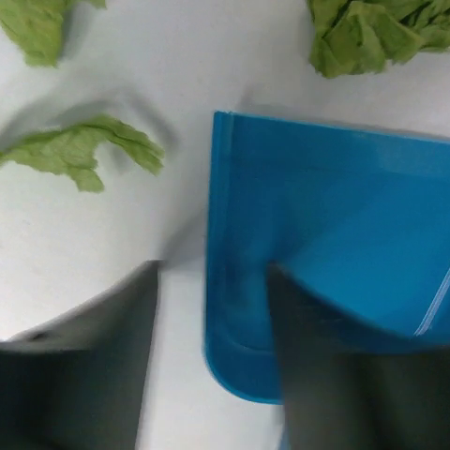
> Does the ray from the fingers go within 0.04 m of the blue plastic dustpan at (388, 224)? Return a boolean.
false
> The blue plastic dustpan: how far in front of the fingers, along the direction the hand points? (in metres) Leave out the unit.
0.007
